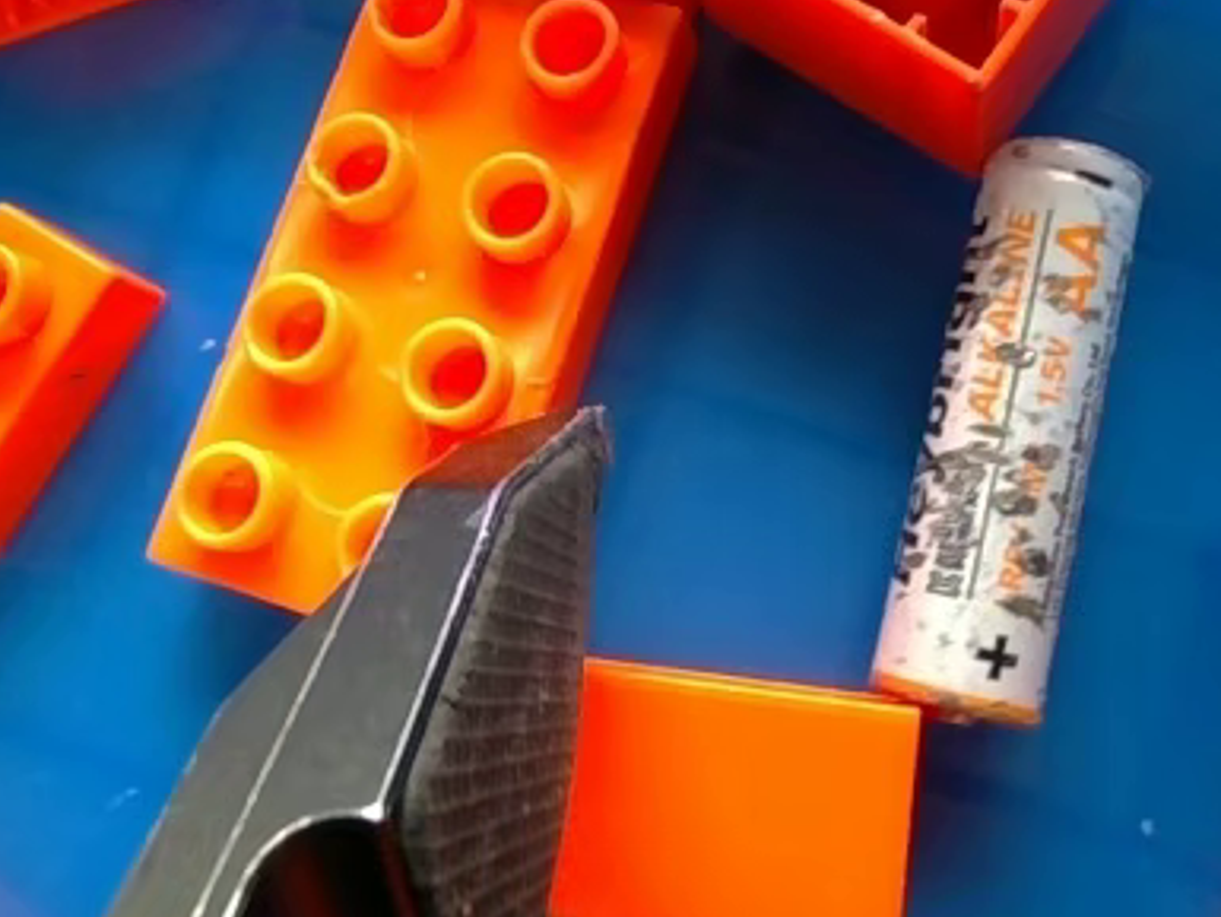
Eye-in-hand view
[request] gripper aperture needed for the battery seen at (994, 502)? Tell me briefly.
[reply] 14 millimetres or so.
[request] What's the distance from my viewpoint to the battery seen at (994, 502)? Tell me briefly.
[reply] Maybe 103 millimetres.
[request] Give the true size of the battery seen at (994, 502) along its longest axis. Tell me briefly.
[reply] Somewhere around 49 millimetres.
